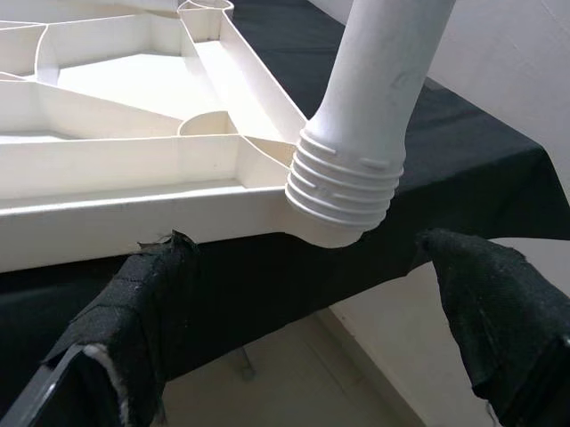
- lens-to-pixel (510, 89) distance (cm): 47.8
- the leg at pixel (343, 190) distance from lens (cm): 17.3
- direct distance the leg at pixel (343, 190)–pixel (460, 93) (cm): 45.8
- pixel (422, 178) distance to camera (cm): 30.1
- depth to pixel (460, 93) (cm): 53.2
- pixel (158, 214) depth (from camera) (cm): 16.3
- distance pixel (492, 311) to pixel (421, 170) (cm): 25.7
